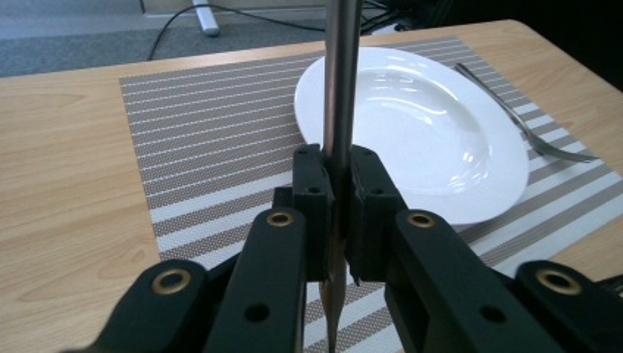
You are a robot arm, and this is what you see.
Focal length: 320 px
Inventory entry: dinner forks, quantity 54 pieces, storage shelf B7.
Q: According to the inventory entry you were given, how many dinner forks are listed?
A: The entry lists 54 dinner forks.
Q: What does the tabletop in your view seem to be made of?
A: Light wood or wood-look laminate
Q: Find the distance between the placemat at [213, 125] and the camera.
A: About 28.2 centimeters
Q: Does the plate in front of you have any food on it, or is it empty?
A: The plate is empty.
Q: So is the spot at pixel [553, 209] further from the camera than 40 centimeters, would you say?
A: No
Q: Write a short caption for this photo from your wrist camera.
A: Robot gripper holding cutlery over a table setting
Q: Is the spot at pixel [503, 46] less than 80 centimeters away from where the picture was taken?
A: Yes
